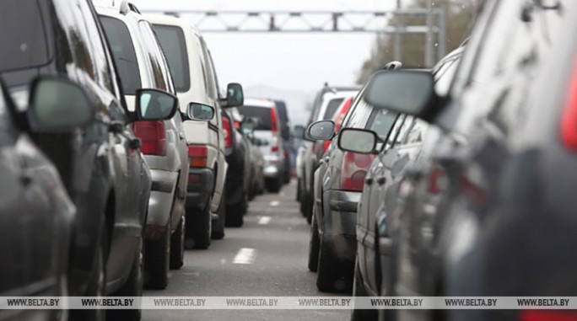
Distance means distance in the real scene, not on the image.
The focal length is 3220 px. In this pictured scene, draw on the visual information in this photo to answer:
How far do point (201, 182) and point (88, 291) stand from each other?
1567 centimetres

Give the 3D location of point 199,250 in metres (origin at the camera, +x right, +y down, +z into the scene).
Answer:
(-0.81, 0.82, 29.39)

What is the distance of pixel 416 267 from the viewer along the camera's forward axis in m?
9.62

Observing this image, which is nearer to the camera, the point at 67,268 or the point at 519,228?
the point at 519,228

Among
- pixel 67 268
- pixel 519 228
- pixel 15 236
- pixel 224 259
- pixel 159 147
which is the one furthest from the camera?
pixel 224 259

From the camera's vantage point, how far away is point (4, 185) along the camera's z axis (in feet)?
28.7

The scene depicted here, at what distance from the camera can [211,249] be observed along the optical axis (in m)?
29.7

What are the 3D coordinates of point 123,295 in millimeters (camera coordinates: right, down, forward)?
(-780, 638, 15227)

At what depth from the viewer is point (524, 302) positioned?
717 centimetres

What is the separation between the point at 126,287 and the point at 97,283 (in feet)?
11.0

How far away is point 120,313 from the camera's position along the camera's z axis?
52.1ft

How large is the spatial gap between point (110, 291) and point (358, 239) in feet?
9.08

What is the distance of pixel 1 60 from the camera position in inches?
470

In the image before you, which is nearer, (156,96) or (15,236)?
(15,236)

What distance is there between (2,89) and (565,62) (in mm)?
2894

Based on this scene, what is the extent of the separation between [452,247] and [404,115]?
8014 mm

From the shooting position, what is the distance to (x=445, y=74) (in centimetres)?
1656

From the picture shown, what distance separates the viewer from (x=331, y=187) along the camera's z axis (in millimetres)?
20703

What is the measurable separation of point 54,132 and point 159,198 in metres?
9.47

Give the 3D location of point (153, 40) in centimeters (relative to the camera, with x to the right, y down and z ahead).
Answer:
(-93, -82, 2212)

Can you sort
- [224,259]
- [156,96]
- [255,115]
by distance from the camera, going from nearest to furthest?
[156,96] → [224,259] → [255,115]

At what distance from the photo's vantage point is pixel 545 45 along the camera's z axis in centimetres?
799
